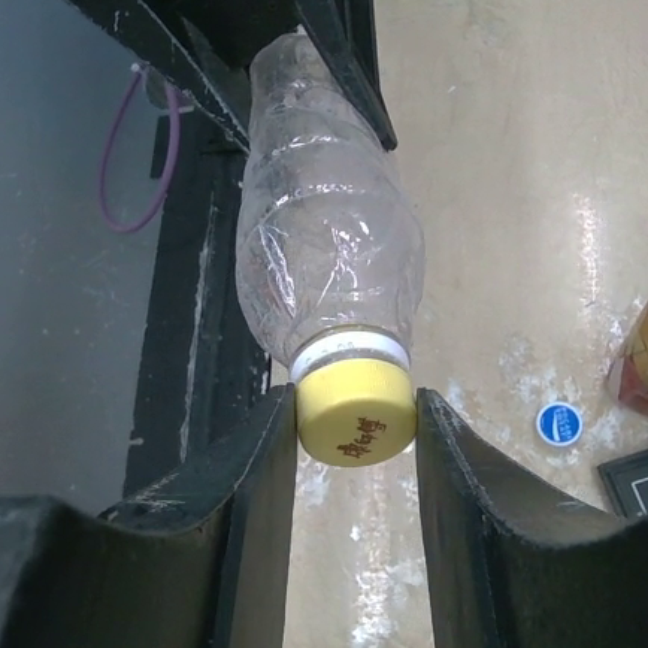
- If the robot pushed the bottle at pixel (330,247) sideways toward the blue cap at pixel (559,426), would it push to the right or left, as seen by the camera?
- right
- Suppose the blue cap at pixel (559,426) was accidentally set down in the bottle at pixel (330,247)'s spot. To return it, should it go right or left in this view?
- right
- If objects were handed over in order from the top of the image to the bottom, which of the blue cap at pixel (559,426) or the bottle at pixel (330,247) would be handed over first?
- the bottle
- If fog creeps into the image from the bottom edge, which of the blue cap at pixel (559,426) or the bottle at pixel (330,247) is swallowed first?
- the blue cap
